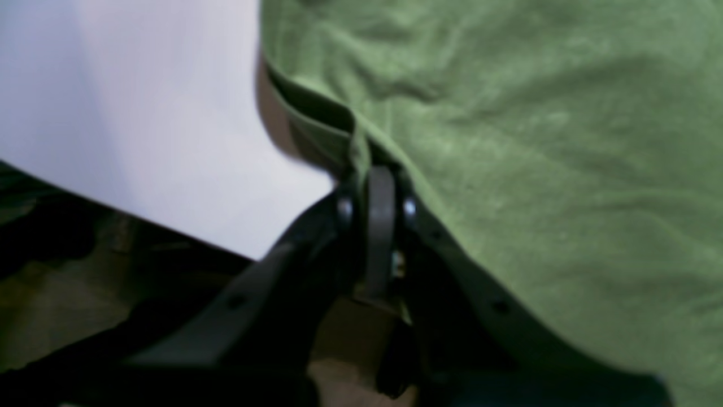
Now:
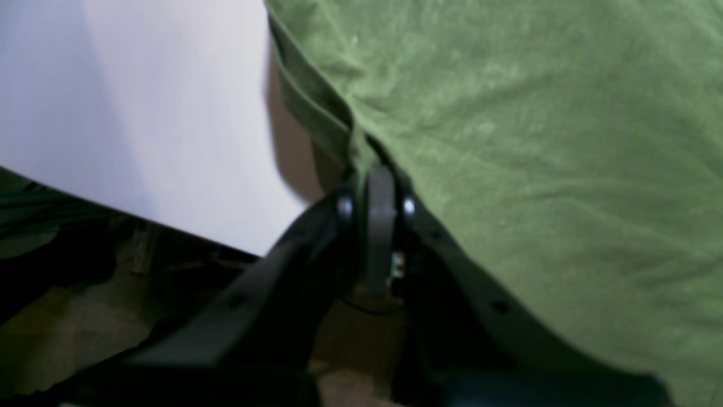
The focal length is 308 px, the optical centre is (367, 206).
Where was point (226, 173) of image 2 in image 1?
[219, 159]
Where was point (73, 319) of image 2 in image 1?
[49, 294]
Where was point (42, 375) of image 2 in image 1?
[16, 350]
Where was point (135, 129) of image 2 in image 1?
[101, 94]
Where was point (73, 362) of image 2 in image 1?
[49, 338]
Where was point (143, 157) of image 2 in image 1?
[111, 132]
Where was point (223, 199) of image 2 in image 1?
[215, 192]
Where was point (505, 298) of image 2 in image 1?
on the gripper
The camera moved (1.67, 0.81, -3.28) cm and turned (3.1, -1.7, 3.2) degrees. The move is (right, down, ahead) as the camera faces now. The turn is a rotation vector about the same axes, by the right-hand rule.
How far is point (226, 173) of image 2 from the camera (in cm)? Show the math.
In image 1: (219, 159)
Lens distortion: small
With the camera's turn undone = (219, 159) rotated by (-3.1, 1.7, -3.2) degrees = (229, 184)
Disparity in y = 184 − 173 = 11 px
Pixels from centre = 184 − 206 = -22 px
Depth = (focal length × move down − pixels from centre × move ahead) / disparity = (308 × 0.81 − (-22) × (-3.28)) / 11 = (249.48 − 72.16) / 11 = 177.32 / 11 = 16.1 cm
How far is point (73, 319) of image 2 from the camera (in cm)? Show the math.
In image 1: (49, 294)
Lens distortion: too large to triangulate
Depth by eye ≈ 82.6 cm
